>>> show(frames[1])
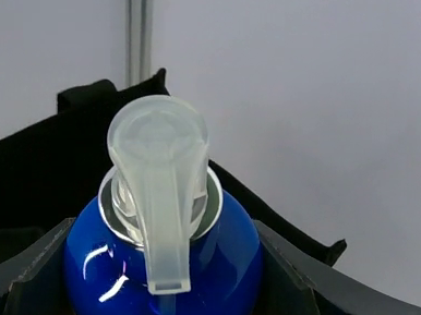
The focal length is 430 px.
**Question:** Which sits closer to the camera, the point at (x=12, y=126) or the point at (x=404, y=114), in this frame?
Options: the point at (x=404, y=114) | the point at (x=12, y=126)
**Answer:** the point at (x=404, y=114)

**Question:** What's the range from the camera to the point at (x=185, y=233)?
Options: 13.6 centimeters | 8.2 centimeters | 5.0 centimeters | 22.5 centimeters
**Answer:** 8.2 centimeters

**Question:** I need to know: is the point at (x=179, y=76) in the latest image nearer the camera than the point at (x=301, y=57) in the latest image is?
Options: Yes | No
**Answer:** No

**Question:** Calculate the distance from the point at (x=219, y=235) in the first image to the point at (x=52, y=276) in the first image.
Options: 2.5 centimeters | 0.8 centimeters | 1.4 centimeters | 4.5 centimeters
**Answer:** 4.5 centimeters

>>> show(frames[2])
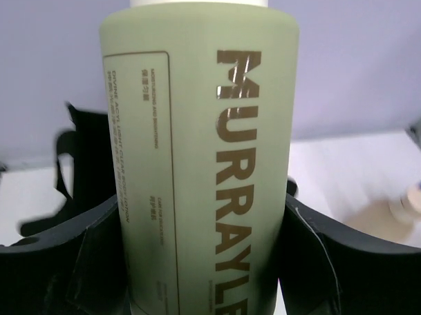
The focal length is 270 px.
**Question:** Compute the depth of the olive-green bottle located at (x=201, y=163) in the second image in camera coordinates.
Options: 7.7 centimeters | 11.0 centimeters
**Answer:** 7.7 centimeters

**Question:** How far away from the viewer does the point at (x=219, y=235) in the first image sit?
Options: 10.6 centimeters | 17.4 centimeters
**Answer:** 10.6 centimeters

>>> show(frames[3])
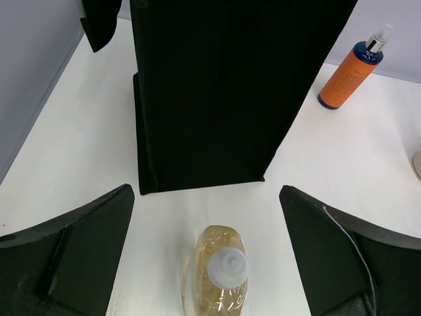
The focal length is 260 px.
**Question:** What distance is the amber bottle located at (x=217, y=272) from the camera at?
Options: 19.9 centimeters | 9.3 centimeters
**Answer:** 19.9 centimeters

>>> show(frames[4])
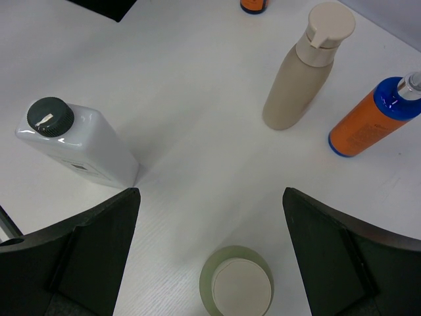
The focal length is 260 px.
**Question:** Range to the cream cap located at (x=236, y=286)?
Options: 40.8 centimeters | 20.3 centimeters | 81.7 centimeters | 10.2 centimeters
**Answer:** 20.3 centimeters

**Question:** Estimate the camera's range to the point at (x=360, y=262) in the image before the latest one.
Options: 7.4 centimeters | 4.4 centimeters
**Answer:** 7.4 centimeters

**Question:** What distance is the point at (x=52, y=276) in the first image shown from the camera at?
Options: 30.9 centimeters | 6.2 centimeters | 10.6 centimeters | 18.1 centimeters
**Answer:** 10.6 centimeters

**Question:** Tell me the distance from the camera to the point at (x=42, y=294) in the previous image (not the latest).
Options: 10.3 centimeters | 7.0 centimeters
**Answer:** 7.0 centimeters

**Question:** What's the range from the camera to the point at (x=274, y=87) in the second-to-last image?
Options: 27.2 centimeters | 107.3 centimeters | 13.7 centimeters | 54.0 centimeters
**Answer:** 27.2 centimeters

